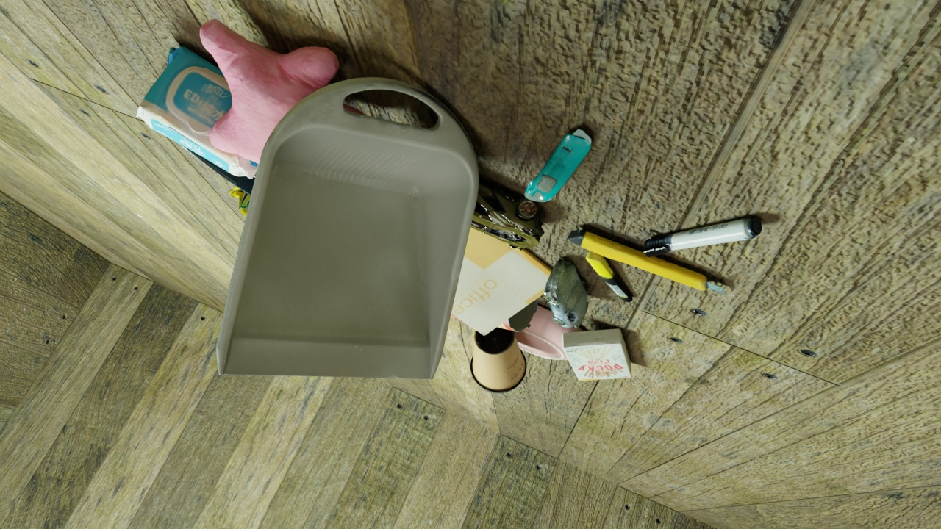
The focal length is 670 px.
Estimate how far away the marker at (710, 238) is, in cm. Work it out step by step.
Opposite edges: (643, 250), (762, 225)
Actual size parallel to the image plane ≈ 11.0 cm
Size in pixels = √((762 − 643)² + (250 − 225)²) = 122 px
Depth = focal length × actual size ÷ size in pixels = 670 × 11.0 ÷ 122 = 60.4 cm
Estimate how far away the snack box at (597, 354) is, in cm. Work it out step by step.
Opposite edges: (565, 355), (628, 356)
Actual size parallel to the image plane ≈ 9.6 cm
Size in pixels = √((628 − 565)² + (356 − 355)²) = 63 px
Depth = focal length × actual size ÷ size in pixels = 670 × 9.6 ÷ 63 = 102.1 cm
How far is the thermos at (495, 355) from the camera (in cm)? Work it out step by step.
Opposite edges: (497, 327), (497, 392)
Actual size parallel to the image plane ≈ 10.2 cm
Size in pixels = 392 − 327 = 65 px
Depth = focal length × actual size ÷ size in pixels = 670 × 10.2 ÷ 65 = 105.1 cm
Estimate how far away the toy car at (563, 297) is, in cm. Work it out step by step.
Opposite edges: (554, 264), (579, 327)
Actual size parallel to the image plane ≈ 8.4 cm
Size in pixels = √((579 − 554)² + (327 − 264)²) = 68 px
Depth = focal length × actual size ÷ size in pixels = 670 × 8.4 ÷ 68 = 82.8 cm
